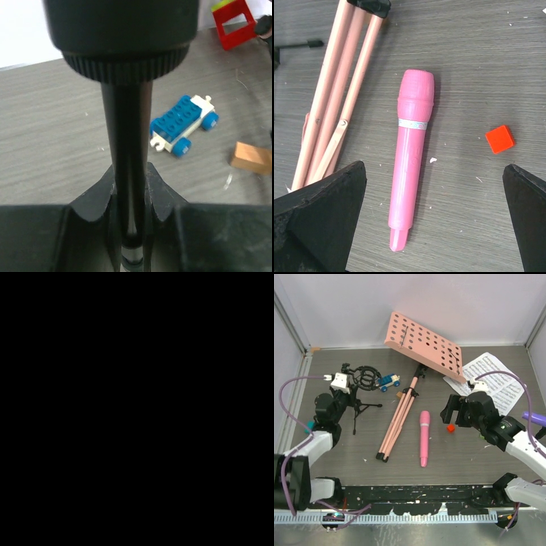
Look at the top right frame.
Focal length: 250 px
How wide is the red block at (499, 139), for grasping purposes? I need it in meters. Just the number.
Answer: 0.027
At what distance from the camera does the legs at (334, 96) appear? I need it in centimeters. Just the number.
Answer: 31.1
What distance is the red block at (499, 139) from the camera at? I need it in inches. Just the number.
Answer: 10.5
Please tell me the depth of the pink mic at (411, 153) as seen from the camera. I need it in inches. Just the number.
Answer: 11.8
